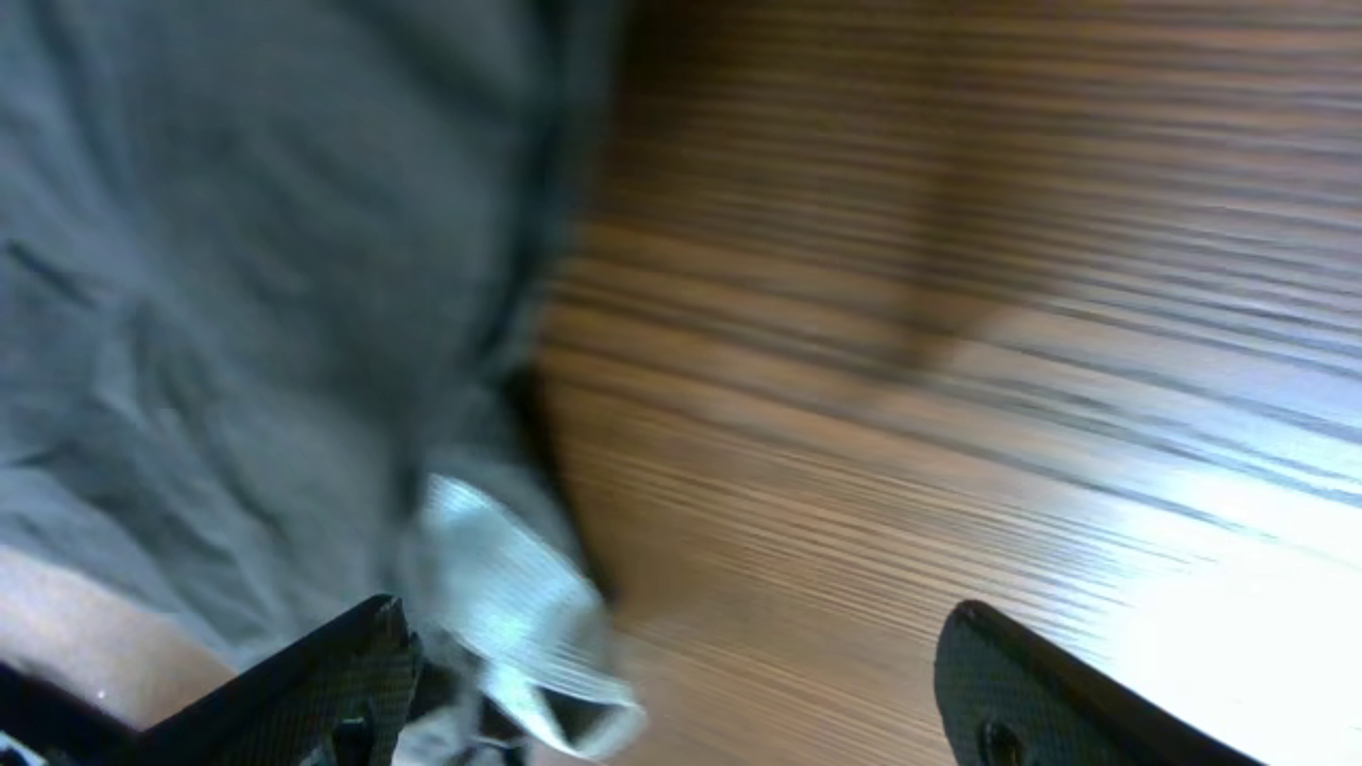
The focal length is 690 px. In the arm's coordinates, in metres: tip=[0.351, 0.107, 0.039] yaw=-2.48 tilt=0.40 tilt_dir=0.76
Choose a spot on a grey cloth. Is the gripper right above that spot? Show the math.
Grey cloth: pixel (290, 167)
Spot straight below the gripper: (773, 453)
Gap right in the picture ≈ -0.097 m
Gap up in the picture ≈ 0.050 m
Picture right, in the arm's axes = (cos(yaw), sin(yaw)) = (cos(-2.48), sin(-2.48)) = (-0.789, -0.614)
Picture up, in the arm's axes = (-sin(yaw), cos(yaw)) = (0.614, -0.789)
Move = gap right × picture right + gap up × picture up = -0.097 × (-0.789, -0.614) + 0.050 × (0.614, -0.789) = (0.107, 0.020) m
Target = tip + move = (0.351, 0.107) + (0.107, 0.020) = (0.458, 0.127) m
Length of the move = √(0.107² + 0.020²) = 0.109 m
Lined up (within 0.02 m)? 0.109 ≥ 0.02, so no
